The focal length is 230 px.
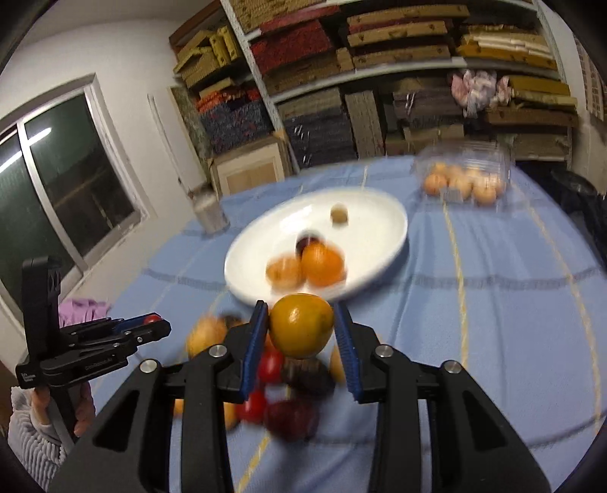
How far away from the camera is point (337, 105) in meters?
1.115

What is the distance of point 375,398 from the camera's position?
6.1cm

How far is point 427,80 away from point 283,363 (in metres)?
1.406

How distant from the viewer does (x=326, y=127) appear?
3.998 ft

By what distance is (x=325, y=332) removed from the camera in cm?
11.8

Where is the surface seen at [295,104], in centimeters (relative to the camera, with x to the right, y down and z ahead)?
(-2.5, -86.1, 118.8)

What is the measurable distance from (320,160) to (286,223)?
42.92 inches

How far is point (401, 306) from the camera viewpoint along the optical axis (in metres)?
0.210

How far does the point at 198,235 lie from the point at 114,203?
3.673 ft

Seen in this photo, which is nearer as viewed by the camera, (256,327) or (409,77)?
(256,327)

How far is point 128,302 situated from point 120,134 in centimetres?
126.1

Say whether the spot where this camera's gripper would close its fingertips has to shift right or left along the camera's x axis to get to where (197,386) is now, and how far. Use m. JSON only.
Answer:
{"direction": "left", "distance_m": 0.032}

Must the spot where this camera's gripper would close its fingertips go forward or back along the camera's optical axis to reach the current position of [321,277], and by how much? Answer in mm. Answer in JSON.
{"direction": "forward", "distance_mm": 116}

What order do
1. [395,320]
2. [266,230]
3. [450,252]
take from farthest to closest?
[266,230] > [450,252] > [395,320]

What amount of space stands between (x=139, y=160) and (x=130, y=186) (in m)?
0.176

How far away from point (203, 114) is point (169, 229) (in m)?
0.909

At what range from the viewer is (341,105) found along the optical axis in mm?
1108

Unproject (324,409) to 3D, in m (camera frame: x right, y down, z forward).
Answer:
(0.020, 0.129, 0.157)

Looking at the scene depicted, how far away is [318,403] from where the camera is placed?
0.163 metres

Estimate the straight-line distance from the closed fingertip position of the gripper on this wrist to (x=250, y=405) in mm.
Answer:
99

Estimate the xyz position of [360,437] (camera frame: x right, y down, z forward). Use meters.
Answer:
(0.045, 0.139, 0.126)

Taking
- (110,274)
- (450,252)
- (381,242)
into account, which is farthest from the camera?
(110,274)

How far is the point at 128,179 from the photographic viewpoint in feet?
3.745

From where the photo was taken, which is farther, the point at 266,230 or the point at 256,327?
the point at 266,230

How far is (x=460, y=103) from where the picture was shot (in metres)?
0.785

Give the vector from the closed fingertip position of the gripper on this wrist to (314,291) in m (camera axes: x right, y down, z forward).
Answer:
(0.015, 0.011, 0.132)
